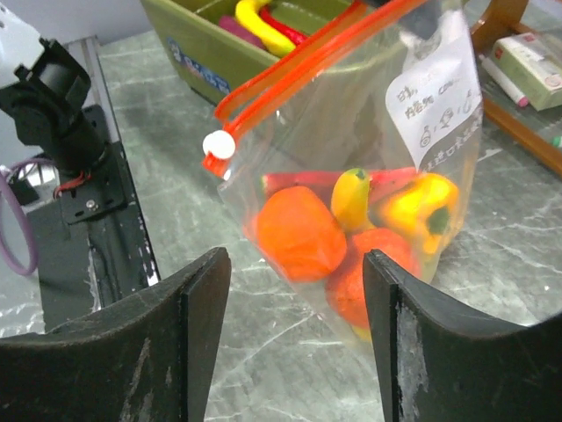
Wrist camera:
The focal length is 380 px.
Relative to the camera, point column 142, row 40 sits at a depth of 66.9 centimeters.
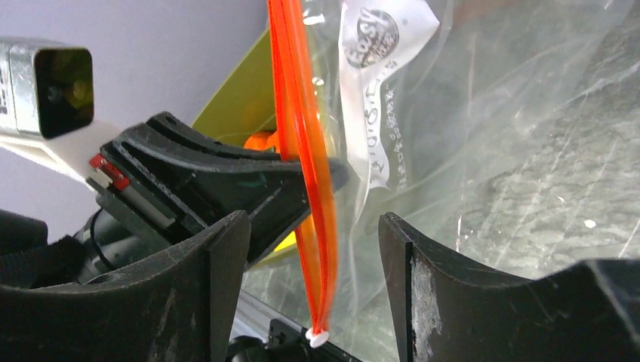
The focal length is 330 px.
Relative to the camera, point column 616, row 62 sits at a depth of 28.3 centimeters.
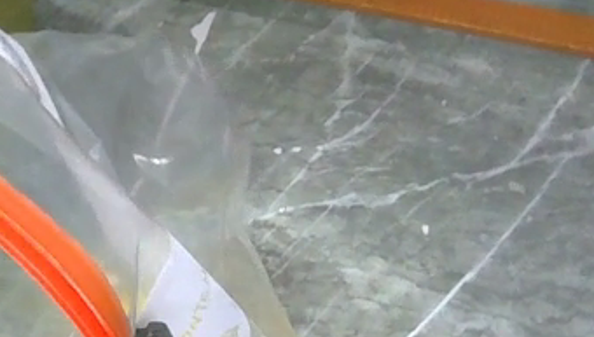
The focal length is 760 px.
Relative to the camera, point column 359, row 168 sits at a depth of 44.7 centimeters.
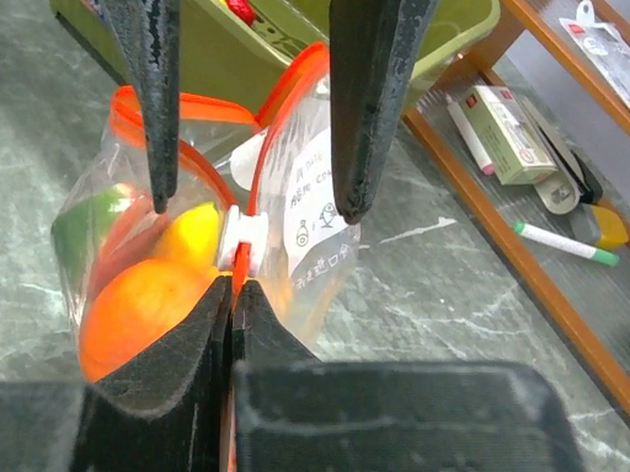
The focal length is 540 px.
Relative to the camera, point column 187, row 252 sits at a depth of 18.4 centimeters.
